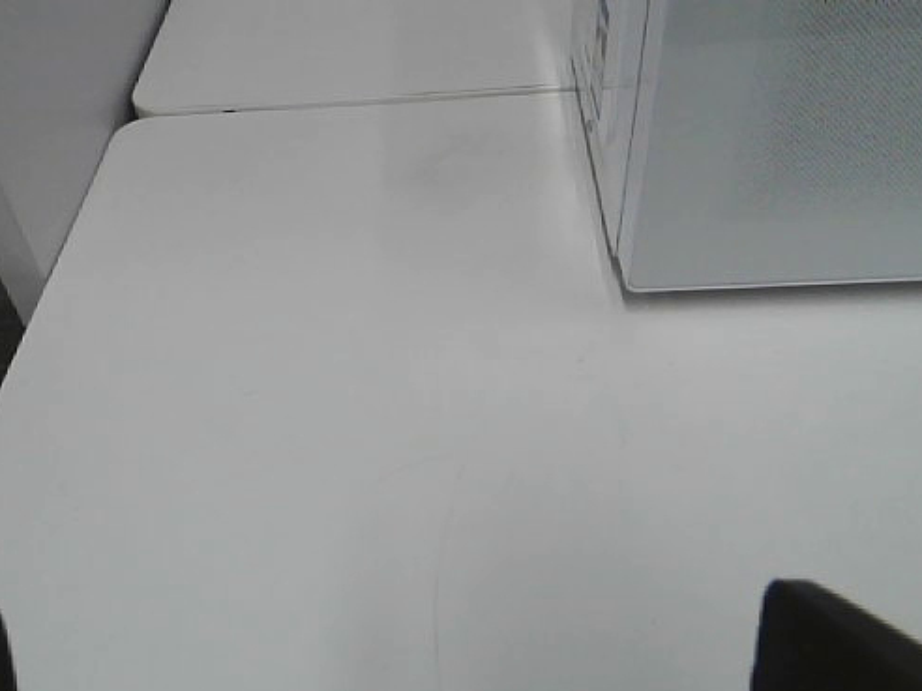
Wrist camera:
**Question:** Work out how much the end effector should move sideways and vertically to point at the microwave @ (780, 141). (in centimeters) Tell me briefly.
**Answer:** About 20.1 centimeters right and 3.4 centimeters up.

